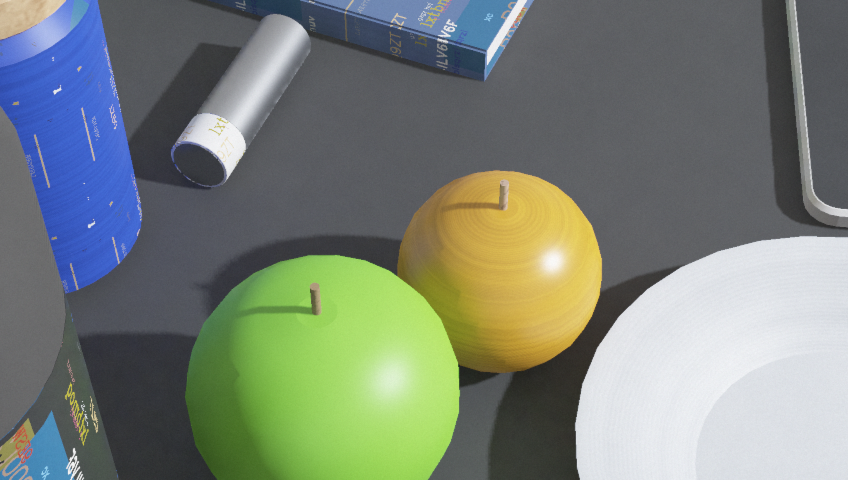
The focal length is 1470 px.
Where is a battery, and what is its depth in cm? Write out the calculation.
Location: (241, 101)
Opposite edges: (217, 83), (267, 116)
Span in the image = sqrt((267 - 217)**2 + (116 - 83)**2) = 60 px
Actual span ~ 2.0 cm
Distance from the camera = focal length * actual span / span in the image = 1470 * 2.0 / 60 = 49.0 cm
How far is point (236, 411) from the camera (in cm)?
37.2
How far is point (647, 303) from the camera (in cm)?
44.5
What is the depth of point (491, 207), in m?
0.419
